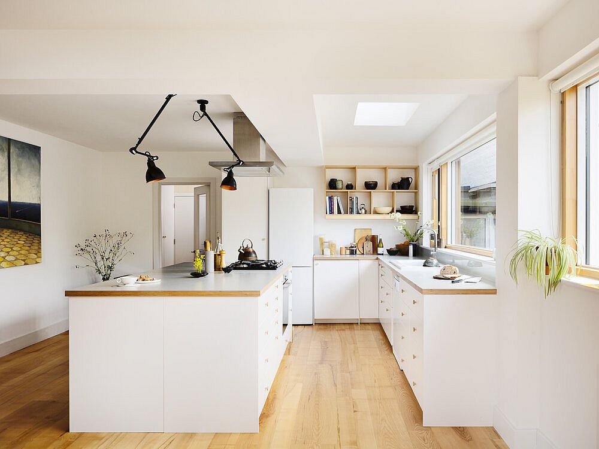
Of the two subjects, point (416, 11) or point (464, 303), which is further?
point (464, 303)

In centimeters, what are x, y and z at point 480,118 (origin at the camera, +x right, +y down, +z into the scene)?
(143, -84, 349)

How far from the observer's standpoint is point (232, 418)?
273 cm

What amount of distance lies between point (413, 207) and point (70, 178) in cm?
452

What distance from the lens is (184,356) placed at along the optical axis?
275cm

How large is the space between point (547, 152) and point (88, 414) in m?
3.13

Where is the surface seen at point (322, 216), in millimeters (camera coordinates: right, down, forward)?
(334, -117, 6398)

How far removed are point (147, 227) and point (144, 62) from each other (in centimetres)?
408

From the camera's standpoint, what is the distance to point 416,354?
3.08m

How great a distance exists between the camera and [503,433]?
8.63ft

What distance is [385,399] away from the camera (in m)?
3.26

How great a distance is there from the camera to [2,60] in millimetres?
2486

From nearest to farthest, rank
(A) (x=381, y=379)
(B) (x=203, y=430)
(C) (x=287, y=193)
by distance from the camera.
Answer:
(B) (x=203, y=430) < (A) (x=381, y=379) < (C) (x=287, y=193)

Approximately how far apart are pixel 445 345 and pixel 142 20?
2.61m

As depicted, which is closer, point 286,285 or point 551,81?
point 551,81

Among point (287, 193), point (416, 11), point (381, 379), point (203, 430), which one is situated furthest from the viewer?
point (287, 193)

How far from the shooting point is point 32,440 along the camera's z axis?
8.62 ft

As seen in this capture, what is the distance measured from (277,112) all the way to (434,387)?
7.01 ft

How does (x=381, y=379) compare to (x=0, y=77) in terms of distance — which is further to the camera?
(x=381, y=379)

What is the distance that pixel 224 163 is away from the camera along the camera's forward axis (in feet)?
12.9

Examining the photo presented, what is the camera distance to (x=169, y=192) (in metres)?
8.41

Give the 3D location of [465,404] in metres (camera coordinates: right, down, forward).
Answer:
(1.05, 1.14, 2.80)

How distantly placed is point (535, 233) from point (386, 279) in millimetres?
2596
